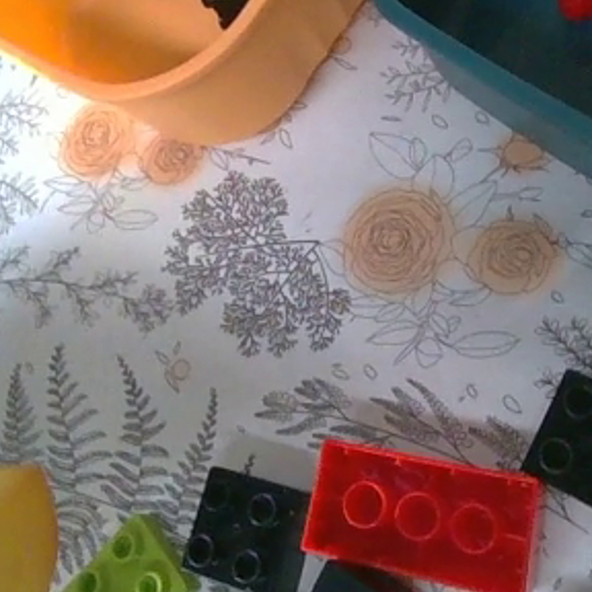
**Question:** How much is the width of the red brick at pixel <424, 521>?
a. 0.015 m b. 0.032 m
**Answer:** b.

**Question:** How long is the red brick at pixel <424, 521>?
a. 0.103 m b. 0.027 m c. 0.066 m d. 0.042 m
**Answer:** c.

